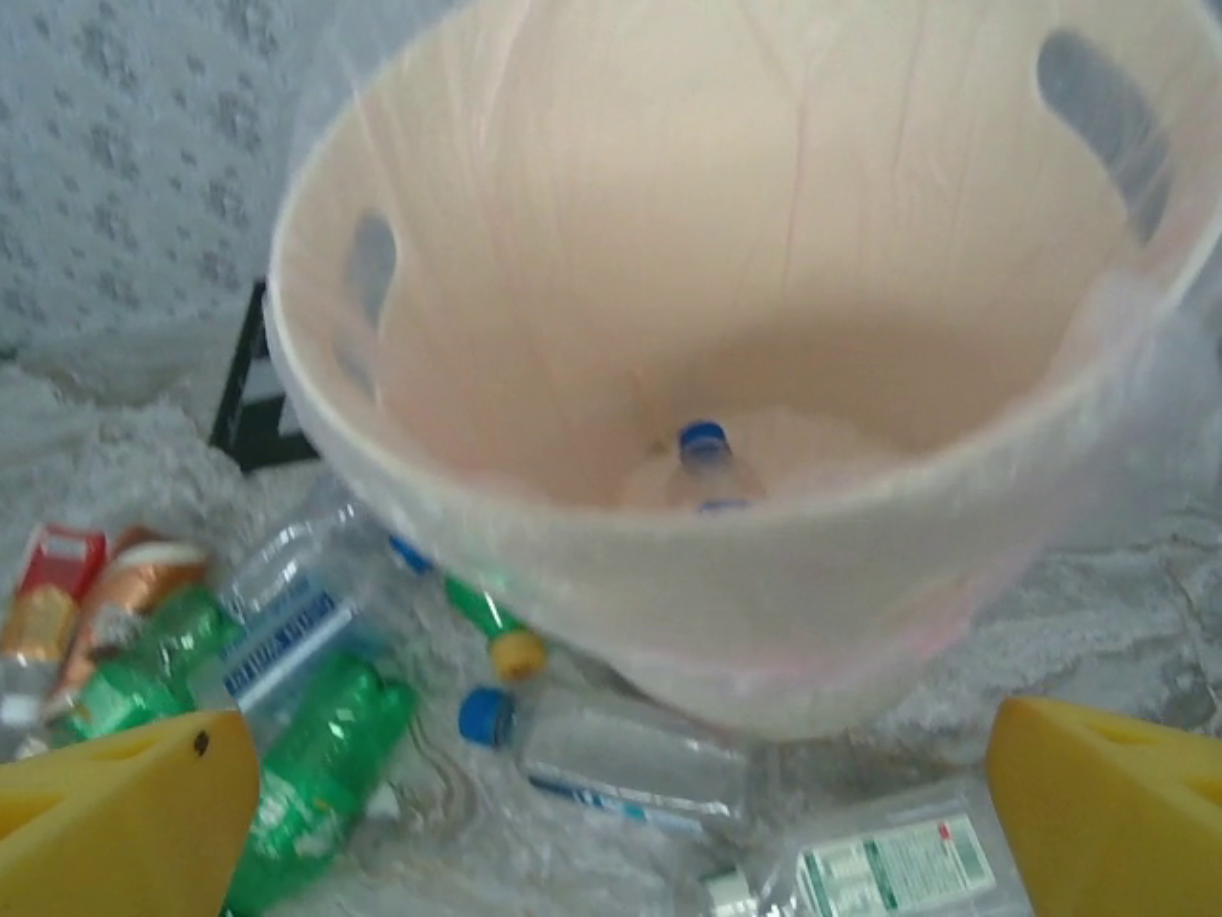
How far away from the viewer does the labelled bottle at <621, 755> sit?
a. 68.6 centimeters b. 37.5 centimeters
b
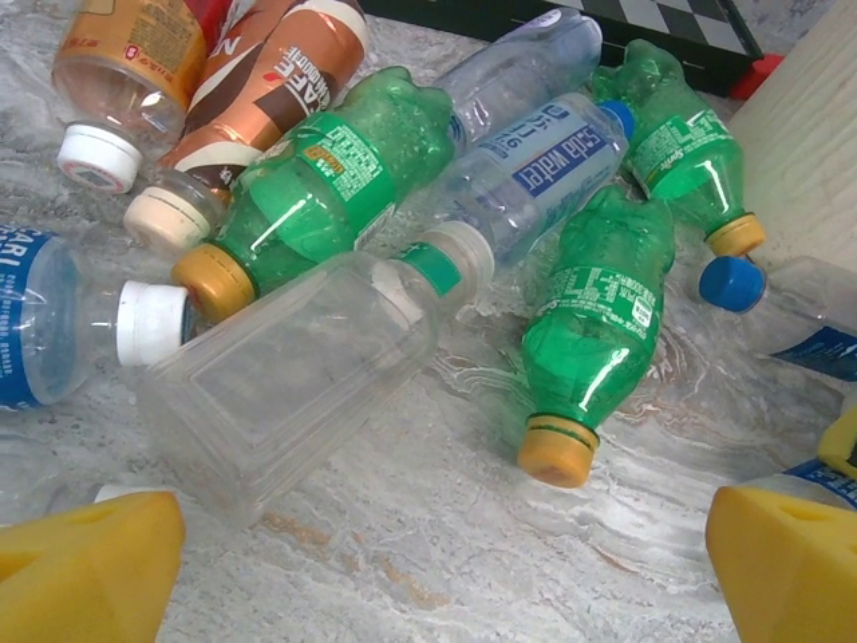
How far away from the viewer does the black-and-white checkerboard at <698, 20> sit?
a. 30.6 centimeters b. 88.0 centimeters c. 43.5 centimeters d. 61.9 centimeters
c
